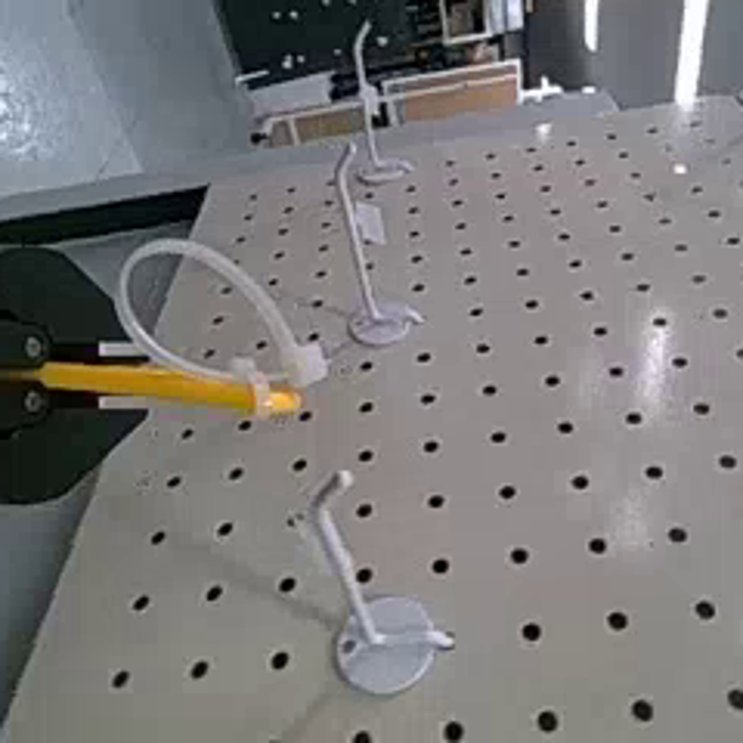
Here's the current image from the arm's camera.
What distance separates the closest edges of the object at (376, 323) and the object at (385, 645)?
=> 0.144 m
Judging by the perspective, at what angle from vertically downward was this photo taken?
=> 48 degrees
